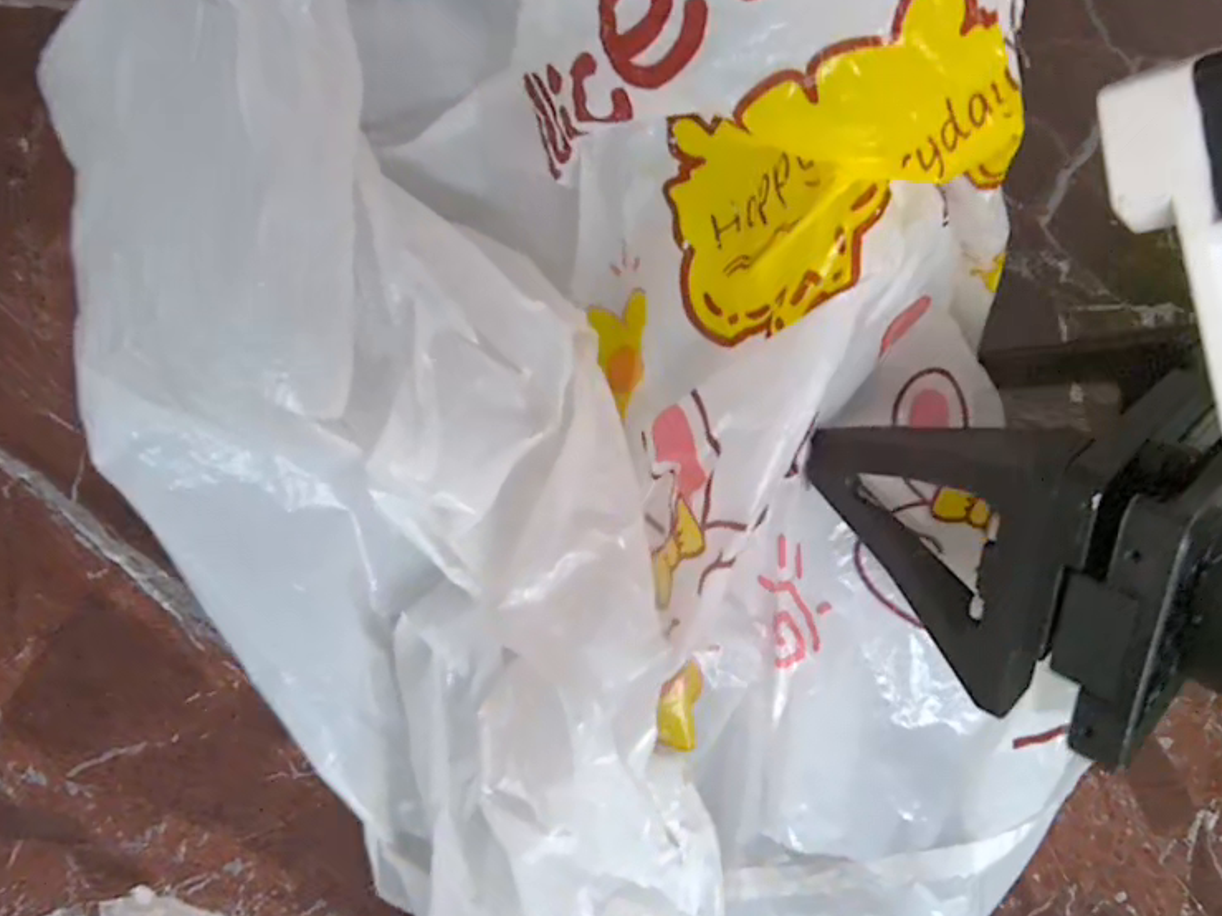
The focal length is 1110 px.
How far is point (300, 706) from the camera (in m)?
0.238
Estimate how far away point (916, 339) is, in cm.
26.6
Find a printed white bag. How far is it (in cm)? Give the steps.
Location: (546, 192)
Edge pixels: (78, 373), (988, 302)
Size in pixels = sqrt((988 - 78)**2 + (373 - 302)**2) = 913 px
Actual size ~ 19.9 cm
Depth = focal length * actual size / size in pixels = 1110 * 19.9 / 913 = 24.2 cm
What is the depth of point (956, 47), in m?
0.200
